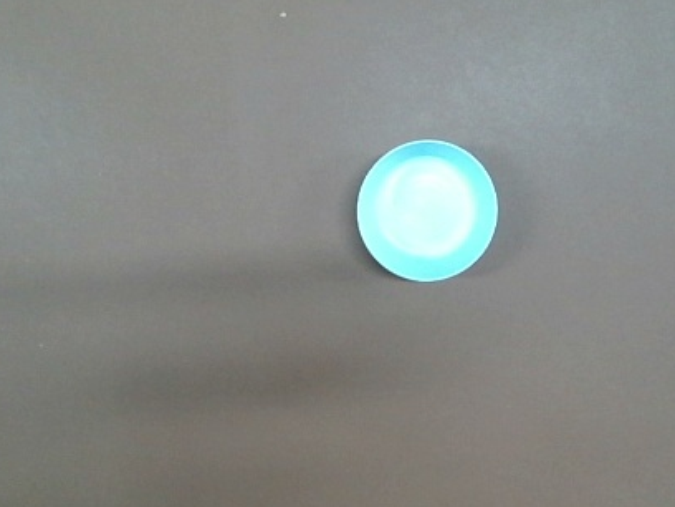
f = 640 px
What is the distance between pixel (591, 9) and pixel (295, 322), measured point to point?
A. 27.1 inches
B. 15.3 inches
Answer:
B. 15.3 inches
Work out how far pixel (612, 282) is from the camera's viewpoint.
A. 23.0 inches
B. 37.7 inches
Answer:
A. 23.0 inches
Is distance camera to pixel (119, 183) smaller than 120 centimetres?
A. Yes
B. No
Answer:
A. Yes
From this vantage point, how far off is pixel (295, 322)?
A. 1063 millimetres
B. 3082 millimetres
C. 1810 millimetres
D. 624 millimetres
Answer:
D. 624 millimetres
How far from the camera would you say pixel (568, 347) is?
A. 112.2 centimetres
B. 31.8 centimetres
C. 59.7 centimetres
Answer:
C. 59.7 centimetres
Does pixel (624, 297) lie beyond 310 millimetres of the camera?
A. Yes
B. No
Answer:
A. Yes
